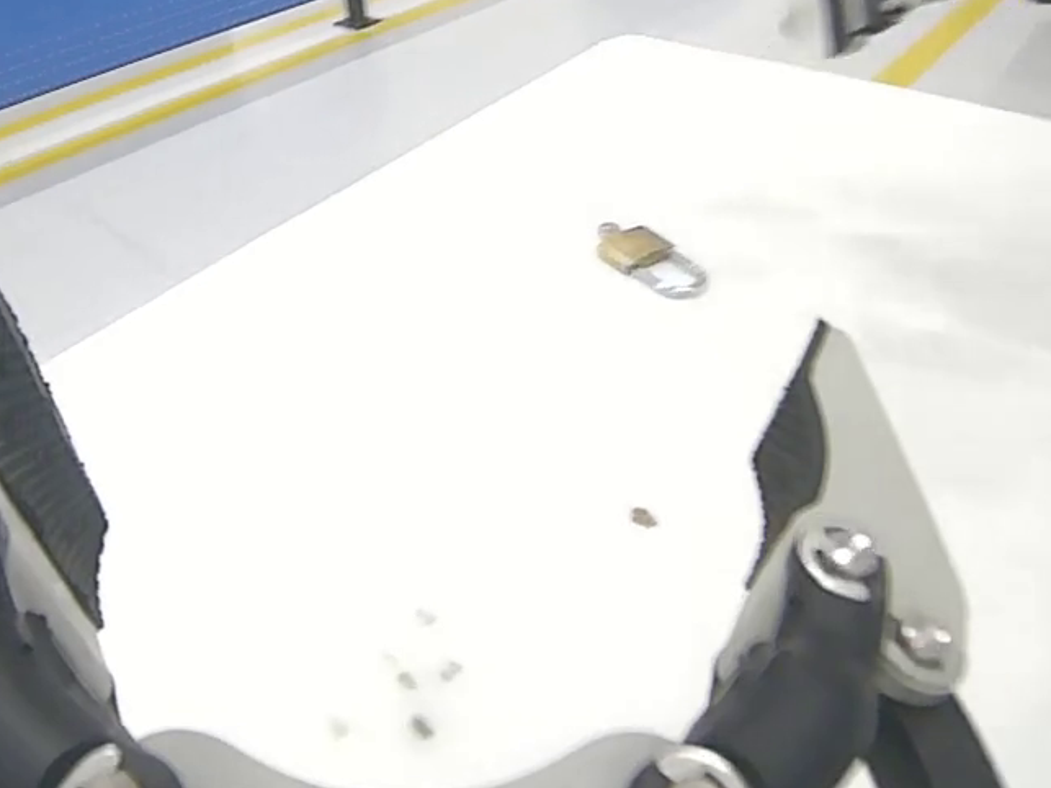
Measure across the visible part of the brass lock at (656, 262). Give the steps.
Actual span ≈ 8.5 cm
Endpoints: (598, 230), (704, 289)
Span in the image = √((704 - 598)² + (289 - 230)²) = 121 px
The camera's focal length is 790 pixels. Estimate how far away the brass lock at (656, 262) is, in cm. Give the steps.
Distance from the camera = focal length · actual span / span in the image = 790 · 8.5 / 121 = 55.5 cm
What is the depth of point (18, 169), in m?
2.11
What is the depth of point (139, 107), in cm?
236.0
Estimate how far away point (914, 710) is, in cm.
7.6
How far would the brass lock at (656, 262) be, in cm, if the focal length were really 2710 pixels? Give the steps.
Distance from the camera = focal length · actual span / span in the image = 2710 · 8.5 / 121 = 190.4 cm
